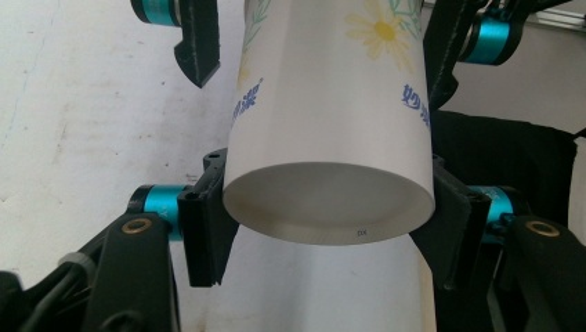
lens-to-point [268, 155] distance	6.2 centimeters
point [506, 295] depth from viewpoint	6.9 centimeters
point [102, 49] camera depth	24.4 centimeters
